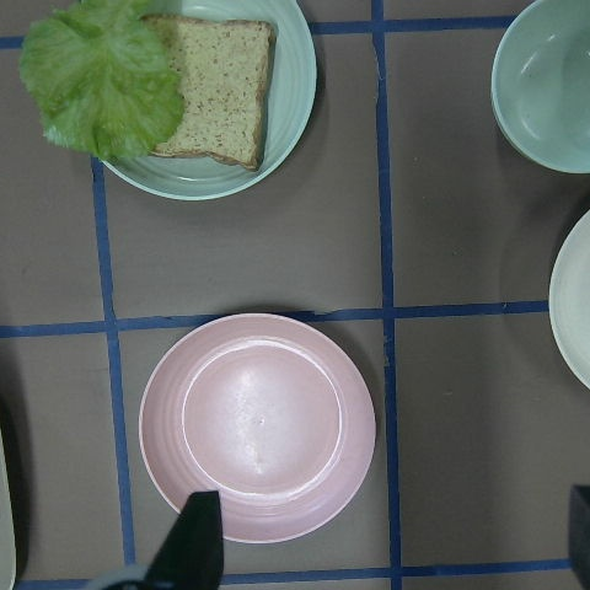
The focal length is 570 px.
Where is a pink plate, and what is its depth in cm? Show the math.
Pixel: (257, 428)
Endpoints: (156, 367), (360, 486)
Size in the image = sqrt((360 - 156)^2 + (486 - 367)^2) = 236 px
Real size ≈ 20.5 cm
Depth = focal length * real size / size in the image = 570 * 20.5 / 236 = 49.5 cm
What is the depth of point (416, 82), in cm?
48.1
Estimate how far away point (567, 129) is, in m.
0.478
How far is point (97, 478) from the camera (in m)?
0.516
